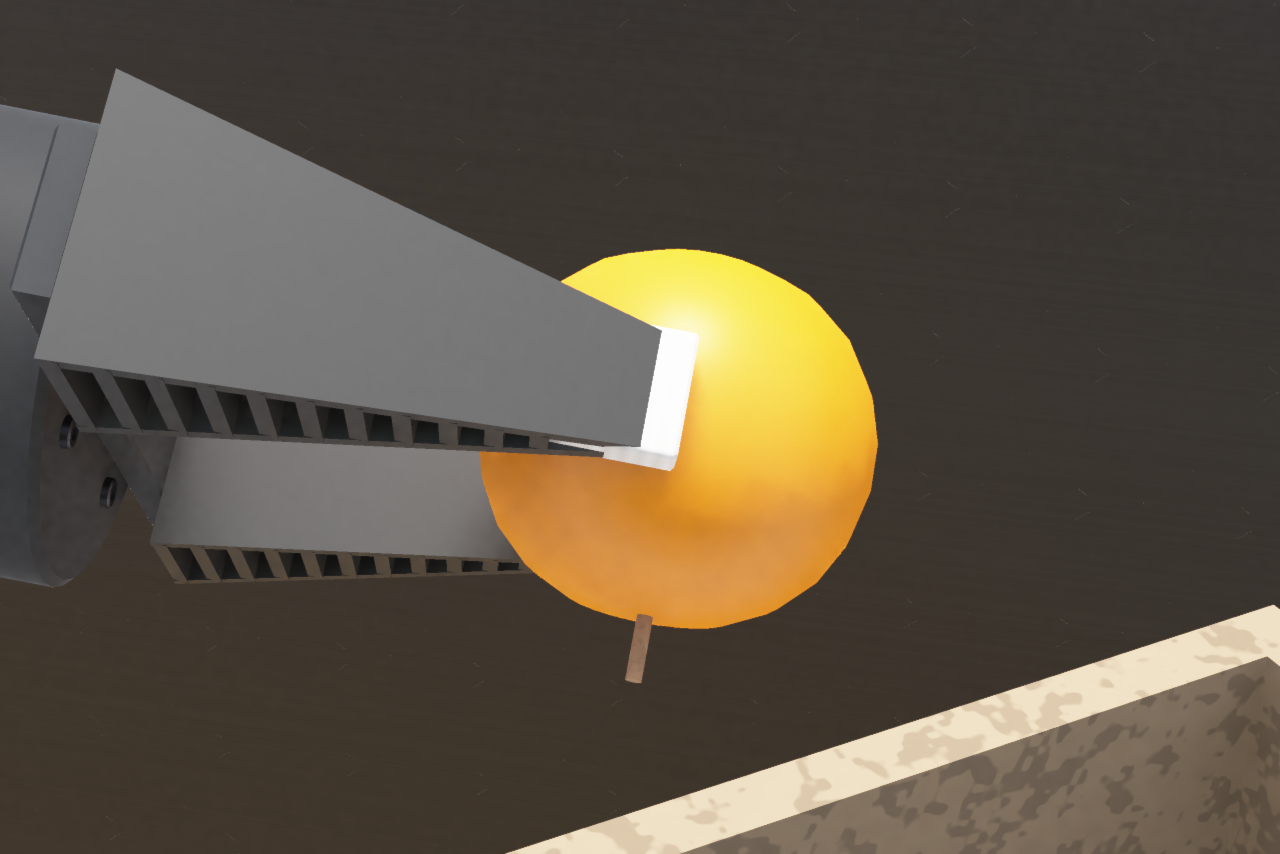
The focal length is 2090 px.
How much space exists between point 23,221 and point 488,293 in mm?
68

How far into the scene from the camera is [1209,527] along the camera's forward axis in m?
0.662

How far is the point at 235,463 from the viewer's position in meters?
0.356

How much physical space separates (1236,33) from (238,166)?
15.11 inches

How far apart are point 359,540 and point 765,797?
189mm

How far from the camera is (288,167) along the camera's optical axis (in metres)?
0.278

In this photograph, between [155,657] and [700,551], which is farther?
[155,657]

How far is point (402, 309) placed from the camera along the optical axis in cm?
28.0

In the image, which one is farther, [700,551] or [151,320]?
[700,551]

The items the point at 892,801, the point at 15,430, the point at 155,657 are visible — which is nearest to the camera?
the point at 892,801

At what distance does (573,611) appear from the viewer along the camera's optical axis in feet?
2.388

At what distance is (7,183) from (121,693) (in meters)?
0.520

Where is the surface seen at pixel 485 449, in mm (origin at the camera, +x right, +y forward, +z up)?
(-22, 292, -3)

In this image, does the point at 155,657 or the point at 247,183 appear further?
the point at 155,657

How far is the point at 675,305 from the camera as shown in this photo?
305 millimetres

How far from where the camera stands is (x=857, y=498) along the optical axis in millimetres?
318

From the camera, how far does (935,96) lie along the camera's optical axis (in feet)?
1.995

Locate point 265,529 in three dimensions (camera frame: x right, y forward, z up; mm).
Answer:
(-63, 353, -17)

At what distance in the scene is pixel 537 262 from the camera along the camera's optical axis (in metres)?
0.661

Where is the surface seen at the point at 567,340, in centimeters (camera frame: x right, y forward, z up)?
(-1.0, 28.8, 1.2)

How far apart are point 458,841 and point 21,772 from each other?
0.581 feet

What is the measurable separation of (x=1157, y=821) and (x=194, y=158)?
5.90 inches

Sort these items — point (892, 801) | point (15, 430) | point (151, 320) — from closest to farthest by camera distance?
1. point (892, 801)
2. point (151, 320)
3. point (15, 430)
